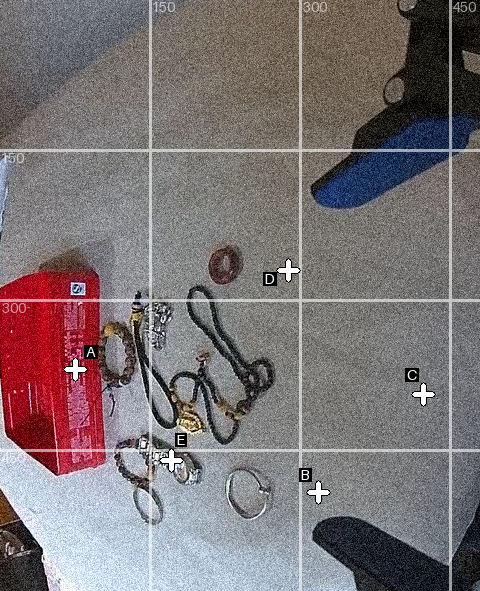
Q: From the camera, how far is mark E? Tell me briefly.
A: Roughly 33.2 cm.
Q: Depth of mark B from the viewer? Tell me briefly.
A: Looks like 24.0 cm.
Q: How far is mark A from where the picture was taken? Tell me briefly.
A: Maybe 39.6 cm.
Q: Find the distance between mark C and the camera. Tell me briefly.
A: 20.4 cm from the camera.
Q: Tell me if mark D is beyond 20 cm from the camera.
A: Yep.
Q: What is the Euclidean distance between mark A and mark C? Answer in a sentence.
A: It's about 36.0 cm.
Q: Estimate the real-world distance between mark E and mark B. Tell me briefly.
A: Looks like 15.7 cm.
